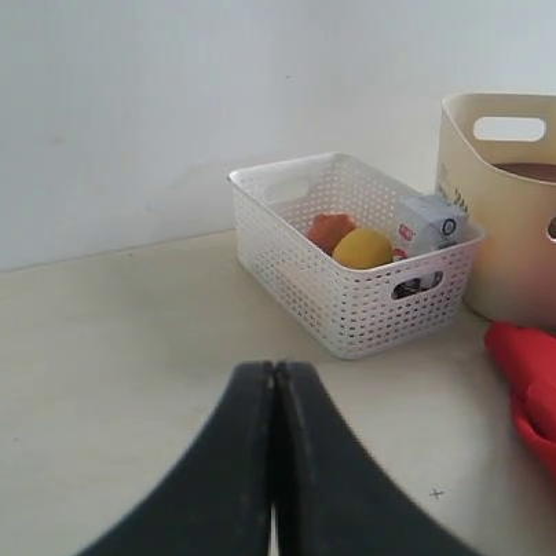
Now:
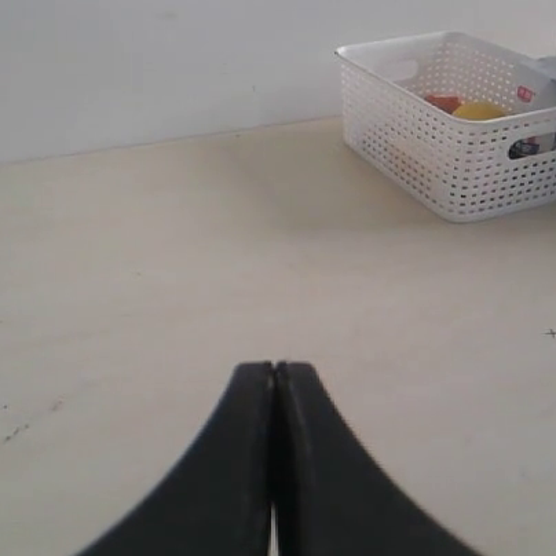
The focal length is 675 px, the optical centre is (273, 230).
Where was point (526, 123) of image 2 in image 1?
[407, 267]
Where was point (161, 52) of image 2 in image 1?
[48, 176]
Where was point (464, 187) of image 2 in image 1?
[352, 328]
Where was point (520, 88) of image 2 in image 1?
[402, 226]
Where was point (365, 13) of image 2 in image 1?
[257, 133]
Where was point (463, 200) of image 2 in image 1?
[351, 339]
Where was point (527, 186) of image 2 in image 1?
[411, 321]
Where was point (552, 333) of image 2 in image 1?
[436, 494]
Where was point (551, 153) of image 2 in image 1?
[431, 290]
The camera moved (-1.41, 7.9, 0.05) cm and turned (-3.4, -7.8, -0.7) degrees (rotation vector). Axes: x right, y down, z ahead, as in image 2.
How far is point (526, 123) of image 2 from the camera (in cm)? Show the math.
In image 1: (407, 267)
Lens distortion: small
Corrected for the turn = (407, 267) rotated by (3.4, 7.8, 0.7) degrees = (505, 230)
Shift in y = 230 - 123 = 107 px
Pixels from centre = 230 - 230 = 0 px
Depth = (focal length * move down - pixels from centre * move ahead) / shift = (675 * 7.9 - 0 * 0.05) / 107 = (5332.5 - 0) / 107 = 5332.5 / 107 = 49.8 cm
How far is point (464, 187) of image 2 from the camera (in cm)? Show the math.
In image 1: (352, 328)
Lens distortion: small
Corrected for the turn = (352, 328) rotated by (3.4, 7.8, 0.7) degrees = (445, 291)
Shift in y = 291 - 187 = 104 px
Pixels from centre = 291 - 230 = 61 px
Depth = (focal length * move down - pixels from centre * move ahead) / shift = (675 * 7.9 - 61 * 0.05) / 104 = (5332.5 - 3.05) / 104 = 5329.45 / 104 = 51.2 cm
